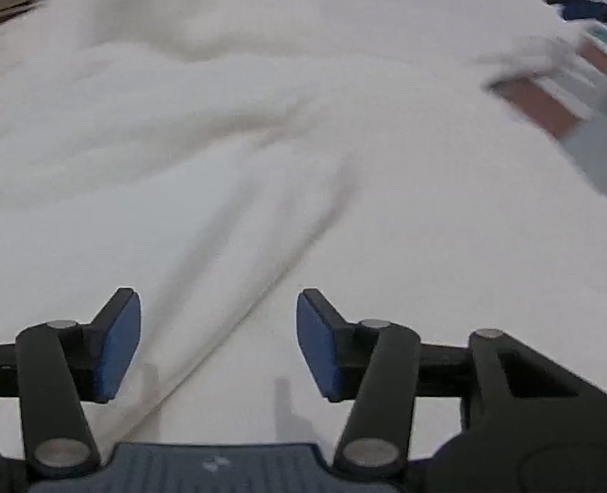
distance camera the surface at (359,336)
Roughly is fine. 115 millimeters
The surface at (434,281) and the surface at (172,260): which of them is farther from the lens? the surface at (434,281)
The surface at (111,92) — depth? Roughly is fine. 316 millimeters
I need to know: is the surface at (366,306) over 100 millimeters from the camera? yes
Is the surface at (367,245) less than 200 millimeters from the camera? no
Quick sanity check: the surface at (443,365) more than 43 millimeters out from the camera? yes
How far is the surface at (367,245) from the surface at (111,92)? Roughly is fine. 189 millimeters
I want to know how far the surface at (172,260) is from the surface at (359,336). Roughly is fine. 155 millimeters
